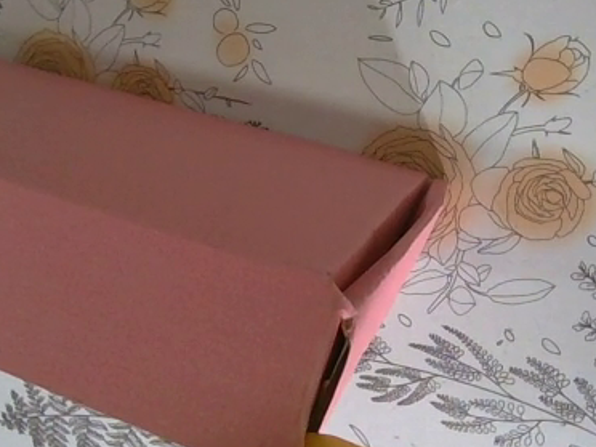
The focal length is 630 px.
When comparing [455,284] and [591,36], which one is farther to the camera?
[455,284]

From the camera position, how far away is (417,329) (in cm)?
21.6

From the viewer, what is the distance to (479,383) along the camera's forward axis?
21.2 centimetres

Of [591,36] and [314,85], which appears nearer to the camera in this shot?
[591,36]

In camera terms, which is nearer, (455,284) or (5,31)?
(455,284)

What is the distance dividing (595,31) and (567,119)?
0.03 m

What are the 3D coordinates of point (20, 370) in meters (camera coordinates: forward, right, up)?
(0.094, -0.042, -0.022)

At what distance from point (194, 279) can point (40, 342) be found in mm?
27

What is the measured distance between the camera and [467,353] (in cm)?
21.2

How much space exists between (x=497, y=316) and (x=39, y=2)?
0.681 feet

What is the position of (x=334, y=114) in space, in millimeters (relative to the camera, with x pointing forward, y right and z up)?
(213, 12, 37)

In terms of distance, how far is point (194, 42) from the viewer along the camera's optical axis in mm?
225

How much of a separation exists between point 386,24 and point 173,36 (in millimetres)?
78

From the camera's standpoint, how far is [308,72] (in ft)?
0.70

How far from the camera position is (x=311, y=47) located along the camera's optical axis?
21.1 cm

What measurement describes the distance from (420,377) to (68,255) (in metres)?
0.16

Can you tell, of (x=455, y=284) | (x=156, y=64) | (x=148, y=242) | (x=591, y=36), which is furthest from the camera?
(x=156, y=64)

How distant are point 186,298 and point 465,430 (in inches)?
6.46

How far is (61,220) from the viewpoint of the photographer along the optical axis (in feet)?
0.29

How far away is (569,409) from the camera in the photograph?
204 millimetres

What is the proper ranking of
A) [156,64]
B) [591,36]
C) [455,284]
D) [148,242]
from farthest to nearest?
[156,64], [455,284], [591,36], [148,242]

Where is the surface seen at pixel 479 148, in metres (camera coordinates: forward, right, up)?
(0.199, 0.058, 0.024)

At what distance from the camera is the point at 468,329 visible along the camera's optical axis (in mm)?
210
